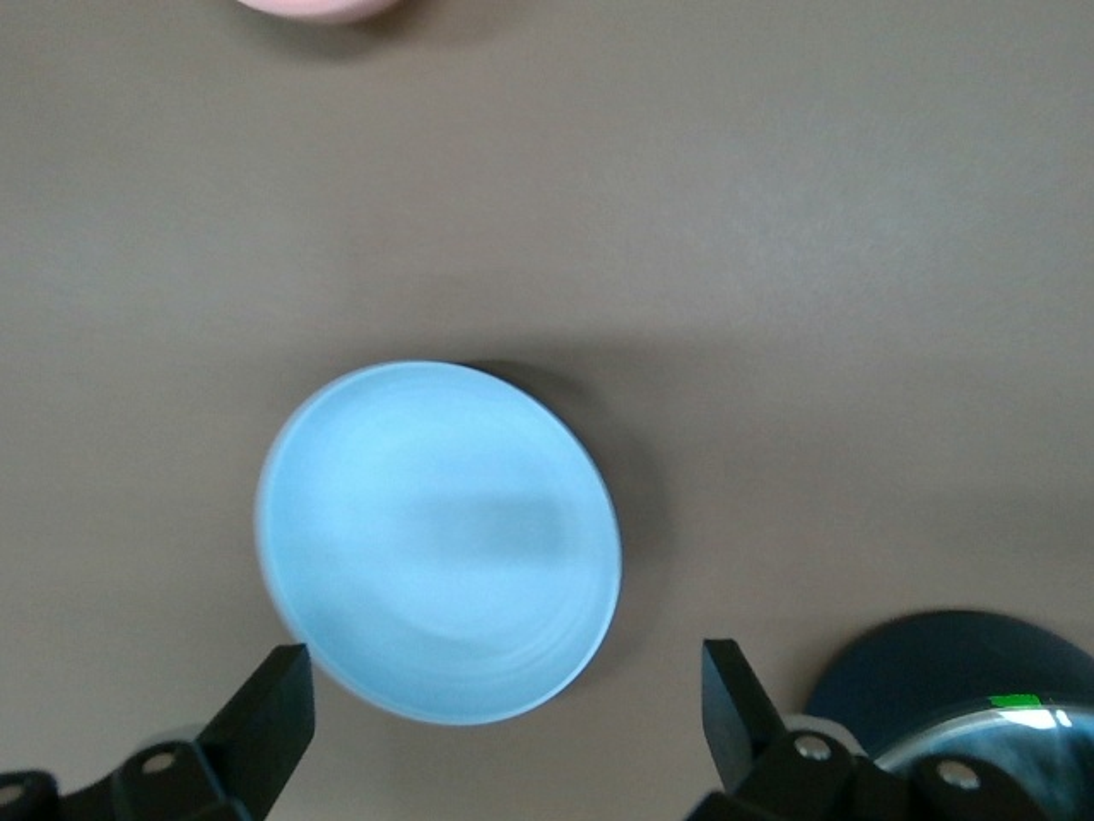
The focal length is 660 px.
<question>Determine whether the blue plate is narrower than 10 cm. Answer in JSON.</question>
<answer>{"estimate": false}</answer>
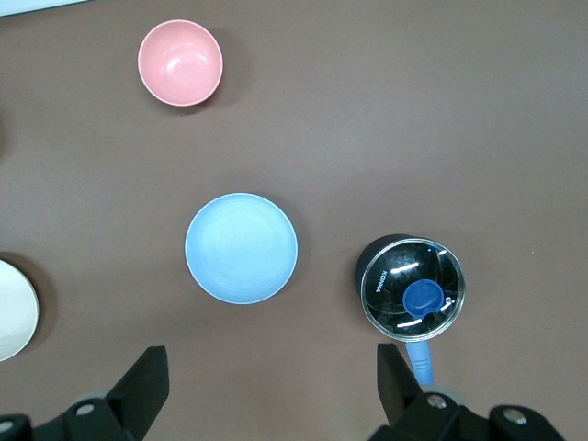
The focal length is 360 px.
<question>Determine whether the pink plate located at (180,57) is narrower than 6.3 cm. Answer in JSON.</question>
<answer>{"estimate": false}</answer>
